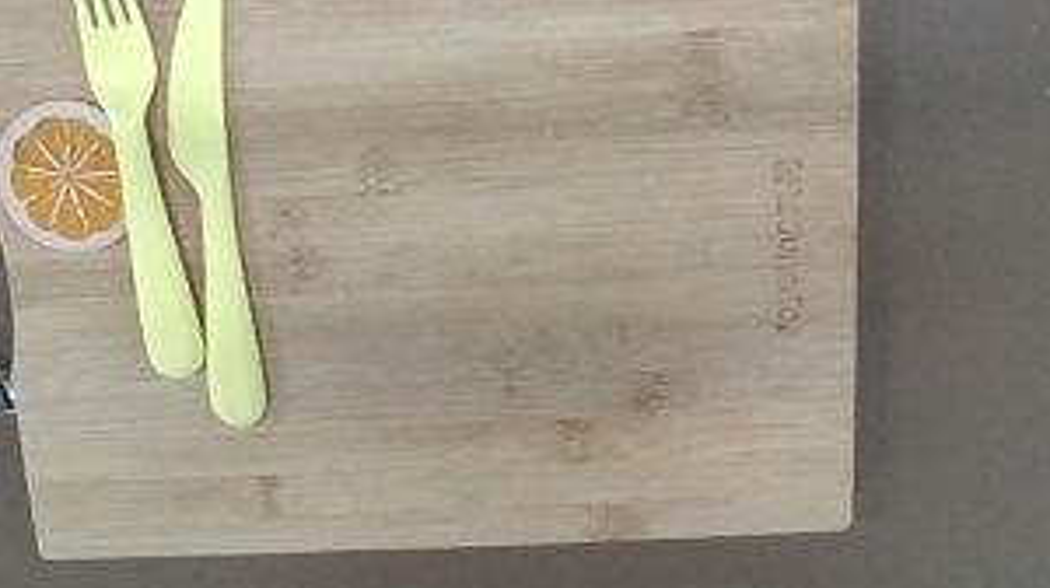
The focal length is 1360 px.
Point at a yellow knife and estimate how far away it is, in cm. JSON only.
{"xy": [194, 78], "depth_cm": 49.8}
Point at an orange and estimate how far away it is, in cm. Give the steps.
Pixel: (54, 155)
Edge pixels: (44, 102), (71, 250)
Span in pixels = √((71 - 44)² + (250 - 102)²) = 150 px
Real span ≈ 5.7 cm
Depth = focal length · real span / span in pixels = 1360 · 5.7 / 150 = 51.7 cm
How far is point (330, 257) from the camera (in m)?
0.52
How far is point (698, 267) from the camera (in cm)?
51.5
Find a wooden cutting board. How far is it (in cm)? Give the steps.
Pixel: (551, 173)
Edge pixels: (6, 264), (856, 228)
Span in pixels = √((856 - 6)² + (264 - 228)²) = 851 px
Real span ≈ 32.3 cm
Depth = focal length · real span / span in pixels = 1360 · 32.3 / 851 = 51.6 cm
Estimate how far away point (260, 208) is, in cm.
51.3
